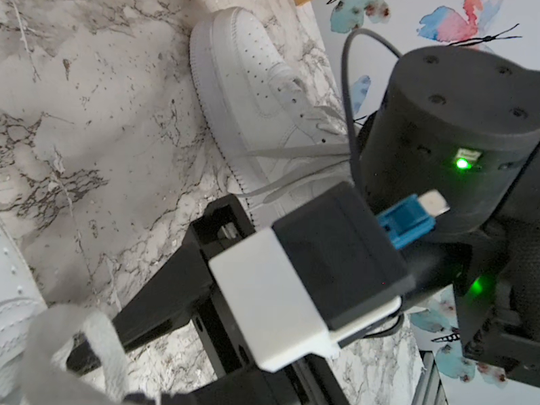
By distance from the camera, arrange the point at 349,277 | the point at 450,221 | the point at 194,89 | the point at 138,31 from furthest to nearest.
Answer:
the point at 194,89 > the point at 138,31 > the point at 450,221 > the point at 349,277

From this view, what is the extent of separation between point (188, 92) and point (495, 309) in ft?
0.854

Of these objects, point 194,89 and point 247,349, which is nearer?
point 247,349

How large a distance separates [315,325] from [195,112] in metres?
0.264

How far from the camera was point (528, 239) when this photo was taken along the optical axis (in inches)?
8.20

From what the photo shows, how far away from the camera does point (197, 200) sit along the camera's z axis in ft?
1.192

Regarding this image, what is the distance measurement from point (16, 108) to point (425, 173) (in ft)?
0.654

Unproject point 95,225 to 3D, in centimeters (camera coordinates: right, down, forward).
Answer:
(-10.5, 1.4, 26.3)

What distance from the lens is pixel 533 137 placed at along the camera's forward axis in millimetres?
180

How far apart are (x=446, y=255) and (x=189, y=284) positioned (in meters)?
0.103

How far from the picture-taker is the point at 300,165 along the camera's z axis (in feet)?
1.269

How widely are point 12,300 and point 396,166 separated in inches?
5.75

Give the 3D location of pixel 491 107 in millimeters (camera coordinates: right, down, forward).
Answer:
(75, -33, 185)

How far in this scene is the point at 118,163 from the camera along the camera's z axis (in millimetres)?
289

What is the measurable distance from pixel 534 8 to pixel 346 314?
716 millimetres

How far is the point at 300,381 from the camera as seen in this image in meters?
0.189

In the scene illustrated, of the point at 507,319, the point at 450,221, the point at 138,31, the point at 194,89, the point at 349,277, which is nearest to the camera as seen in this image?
the point at 349,277

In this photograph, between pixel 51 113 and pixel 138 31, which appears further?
pixel 138 31

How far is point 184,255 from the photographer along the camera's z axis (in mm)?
185

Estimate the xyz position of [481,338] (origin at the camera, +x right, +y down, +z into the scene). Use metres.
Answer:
(0.082, 0.051, 0.224)

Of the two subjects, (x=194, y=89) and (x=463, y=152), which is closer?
(x=463, y=152)

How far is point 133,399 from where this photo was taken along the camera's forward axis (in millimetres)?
93

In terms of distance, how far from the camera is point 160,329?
185 mm
